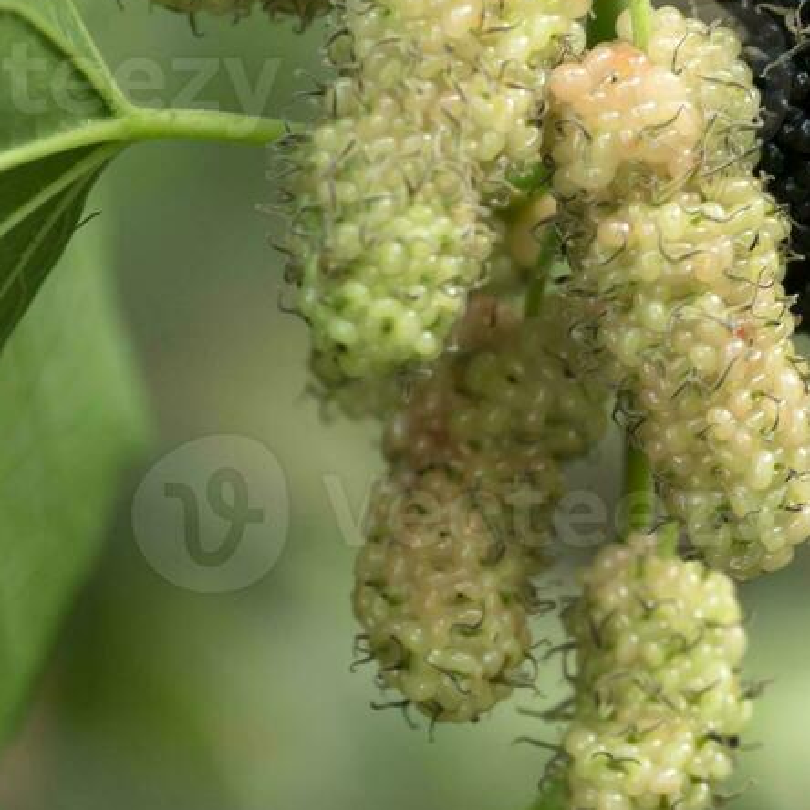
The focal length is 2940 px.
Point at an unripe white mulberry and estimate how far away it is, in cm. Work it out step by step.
Location: (692, 283)
Edge pixels: (654, 20), (758, 568)
Span in pixels = sqrt((758 - 654)^2 + (568 - 20)^2) = 558 px
Actual span: about 2.6 cm
Depth = focal length * actual span / span in pixels = 2940 * 2.6 / 558 = 13.7 cm
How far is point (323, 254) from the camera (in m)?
0.131
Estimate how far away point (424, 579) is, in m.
0.145
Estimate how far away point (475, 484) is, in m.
0.148
